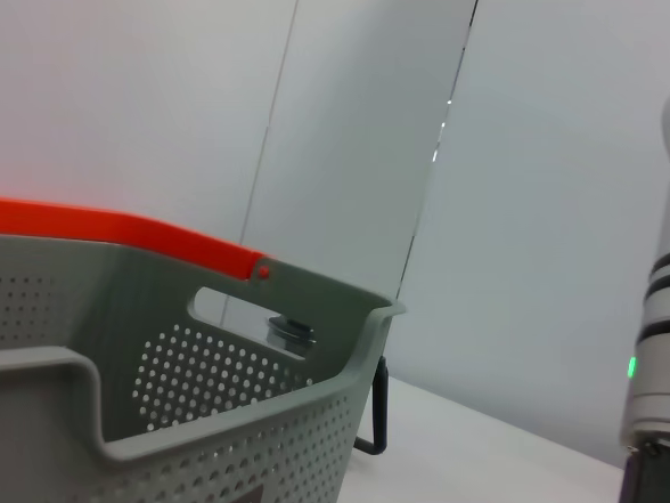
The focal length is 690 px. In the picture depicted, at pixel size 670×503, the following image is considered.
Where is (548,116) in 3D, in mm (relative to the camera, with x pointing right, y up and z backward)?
(287, 181, -941)

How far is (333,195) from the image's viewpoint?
818 millimetres

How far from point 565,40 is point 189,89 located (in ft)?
1.87

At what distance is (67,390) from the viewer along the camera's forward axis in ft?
0.65

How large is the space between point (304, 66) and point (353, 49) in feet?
0.30

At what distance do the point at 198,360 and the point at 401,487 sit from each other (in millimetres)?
239

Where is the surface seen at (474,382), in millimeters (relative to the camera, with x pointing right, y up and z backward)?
(198, -187, -986)

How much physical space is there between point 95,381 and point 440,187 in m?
0.85

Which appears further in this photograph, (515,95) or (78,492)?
(515,95)

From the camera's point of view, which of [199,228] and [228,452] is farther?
[199,228]

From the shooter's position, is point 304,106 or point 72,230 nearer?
point 72,230

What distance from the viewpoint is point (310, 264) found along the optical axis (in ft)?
2.67

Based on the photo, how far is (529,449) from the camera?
0.84 metres

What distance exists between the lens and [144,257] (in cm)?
53.8

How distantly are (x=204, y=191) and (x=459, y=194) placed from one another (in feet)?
1.54

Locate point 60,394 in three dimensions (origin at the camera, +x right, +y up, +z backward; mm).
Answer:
(-77, -40, -196)

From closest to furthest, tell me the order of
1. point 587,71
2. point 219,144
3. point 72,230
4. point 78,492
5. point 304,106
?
point 78,492 < point 72,230 < point 219,144 < point 304,106 < point 587,71

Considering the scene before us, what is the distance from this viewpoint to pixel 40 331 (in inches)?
19.56

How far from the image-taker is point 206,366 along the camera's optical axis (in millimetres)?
522

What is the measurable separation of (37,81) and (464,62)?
0.67 m

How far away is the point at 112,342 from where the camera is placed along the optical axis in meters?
0.54

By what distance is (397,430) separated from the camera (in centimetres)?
78.6

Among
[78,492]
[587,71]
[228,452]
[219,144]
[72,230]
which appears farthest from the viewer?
[587,71]
